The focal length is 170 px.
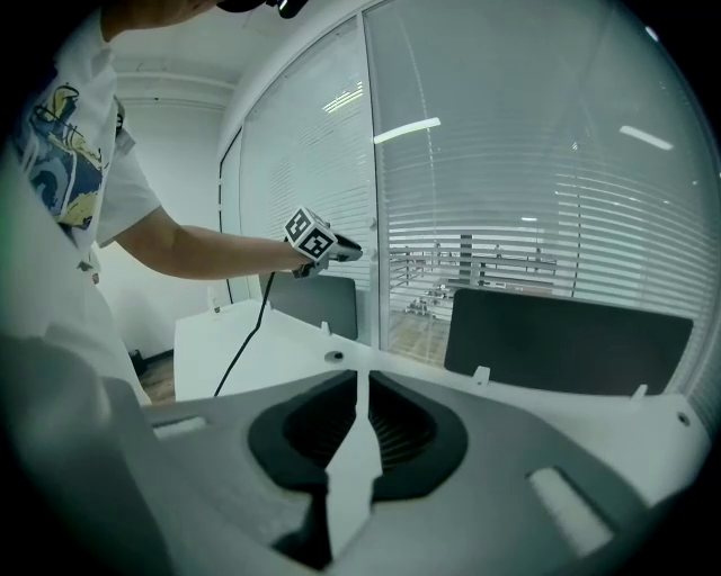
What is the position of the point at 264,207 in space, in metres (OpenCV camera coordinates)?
(-0.572, -0.461, 0.873)

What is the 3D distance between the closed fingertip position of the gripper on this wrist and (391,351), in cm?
48.2

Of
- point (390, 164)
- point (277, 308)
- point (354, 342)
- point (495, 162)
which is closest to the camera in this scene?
point (495, 162)

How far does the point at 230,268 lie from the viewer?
26.8 cm

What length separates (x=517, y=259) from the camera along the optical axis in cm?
30.5

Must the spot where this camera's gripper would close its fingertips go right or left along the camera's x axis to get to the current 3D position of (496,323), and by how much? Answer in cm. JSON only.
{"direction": "right", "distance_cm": 31.6}

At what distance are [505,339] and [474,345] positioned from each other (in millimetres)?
75

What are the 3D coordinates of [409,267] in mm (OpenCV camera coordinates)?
(135, -52, 465)

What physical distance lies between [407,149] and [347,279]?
0.441m

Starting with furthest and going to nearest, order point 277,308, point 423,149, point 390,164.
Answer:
point 277,308, point 390,164, point 423,149

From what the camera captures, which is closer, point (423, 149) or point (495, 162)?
point (495, 162)

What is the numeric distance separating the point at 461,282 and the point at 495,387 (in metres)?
0.289

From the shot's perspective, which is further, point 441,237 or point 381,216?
point 381,216

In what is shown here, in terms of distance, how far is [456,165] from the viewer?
1.113ft

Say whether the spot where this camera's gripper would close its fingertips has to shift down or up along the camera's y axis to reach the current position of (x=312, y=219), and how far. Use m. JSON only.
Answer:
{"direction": "up", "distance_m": 0.170}

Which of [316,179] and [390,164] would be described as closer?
[390,164]

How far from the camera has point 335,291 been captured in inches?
24.26

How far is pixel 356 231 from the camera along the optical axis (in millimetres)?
532

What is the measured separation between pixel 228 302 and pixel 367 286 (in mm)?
2091

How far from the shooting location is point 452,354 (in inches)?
15.61

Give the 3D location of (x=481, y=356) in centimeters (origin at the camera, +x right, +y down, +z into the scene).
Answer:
(29.8, 17.5, 35.3)

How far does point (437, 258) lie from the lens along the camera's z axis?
1.367 ft

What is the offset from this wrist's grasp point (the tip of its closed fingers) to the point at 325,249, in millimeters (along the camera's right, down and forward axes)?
(-65, -126, 223)

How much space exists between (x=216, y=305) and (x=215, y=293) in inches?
3.37

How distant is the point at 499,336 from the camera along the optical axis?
324 mm

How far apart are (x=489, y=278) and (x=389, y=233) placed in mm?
293

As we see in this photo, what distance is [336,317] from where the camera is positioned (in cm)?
64.3
